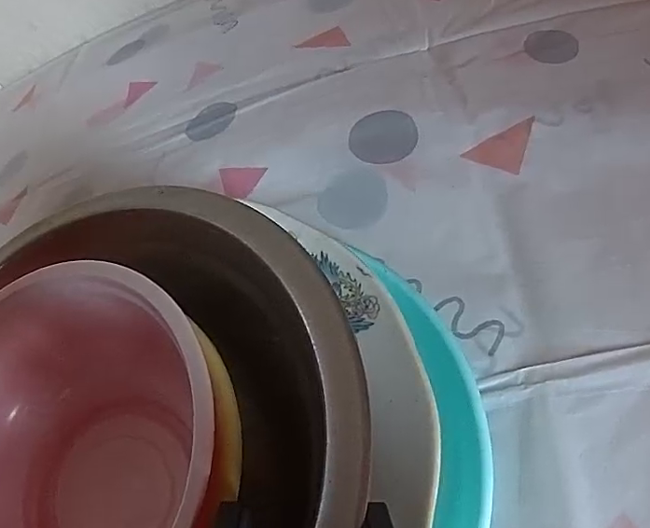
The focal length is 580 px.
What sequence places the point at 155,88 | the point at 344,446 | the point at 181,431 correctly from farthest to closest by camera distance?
the point at 155,88
the point at 181,431
the point at 344,446

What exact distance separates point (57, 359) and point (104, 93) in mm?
259

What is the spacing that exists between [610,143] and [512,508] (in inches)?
6.05

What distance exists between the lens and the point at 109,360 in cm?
16.7

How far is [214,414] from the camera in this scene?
122mm

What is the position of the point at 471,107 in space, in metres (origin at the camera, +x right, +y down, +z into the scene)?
(0.066, -0.072, 0.249)

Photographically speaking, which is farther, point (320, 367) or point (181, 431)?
point (181, 431)

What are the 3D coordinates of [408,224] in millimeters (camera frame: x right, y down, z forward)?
(33, -16, 226)

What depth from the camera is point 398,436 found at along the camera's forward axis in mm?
138

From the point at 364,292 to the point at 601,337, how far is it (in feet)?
0.277

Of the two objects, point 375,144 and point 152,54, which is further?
point 152,54

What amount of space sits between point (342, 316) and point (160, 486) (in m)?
0.082

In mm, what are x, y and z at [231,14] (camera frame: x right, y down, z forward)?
(-61, -175, 369)

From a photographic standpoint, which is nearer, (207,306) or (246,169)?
(207,306)

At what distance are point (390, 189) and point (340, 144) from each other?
3.8cm

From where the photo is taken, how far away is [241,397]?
13.7cm

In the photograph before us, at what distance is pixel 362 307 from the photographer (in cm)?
16.3

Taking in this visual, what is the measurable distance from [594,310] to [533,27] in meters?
0.163

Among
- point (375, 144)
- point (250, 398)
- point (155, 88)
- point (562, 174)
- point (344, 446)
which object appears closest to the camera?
point (344, 446)

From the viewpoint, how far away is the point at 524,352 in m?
0.184

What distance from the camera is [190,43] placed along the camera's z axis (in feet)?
1.195

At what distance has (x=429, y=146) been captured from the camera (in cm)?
24.4

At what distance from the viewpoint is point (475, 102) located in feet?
0.822
